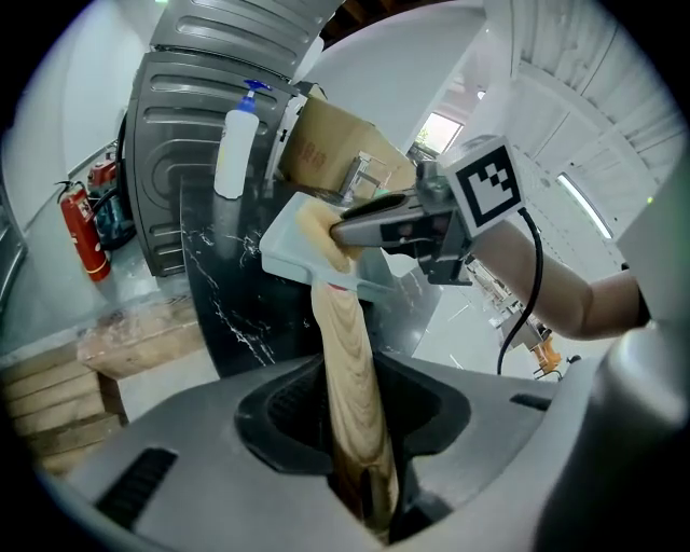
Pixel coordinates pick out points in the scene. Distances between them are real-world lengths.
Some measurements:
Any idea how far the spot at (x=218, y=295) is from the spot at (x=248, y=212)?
6.7 inches
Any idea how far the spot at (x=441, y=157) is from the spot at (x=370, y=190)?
23.3 inches
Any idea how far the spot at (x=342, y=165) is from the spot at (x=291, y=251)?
21.1 inches
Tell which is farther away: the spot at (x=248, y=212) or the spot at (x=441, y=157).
the spot at (x=248, y=212)
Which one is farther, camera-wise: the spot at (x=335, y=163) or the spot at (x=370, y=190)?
the spot at (x=370, y=190)
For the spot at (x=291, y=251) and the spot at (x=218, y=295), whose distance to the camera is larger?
the spot at (x=291, y=251)
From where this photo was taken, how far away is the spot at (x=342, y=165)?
22.3 inches
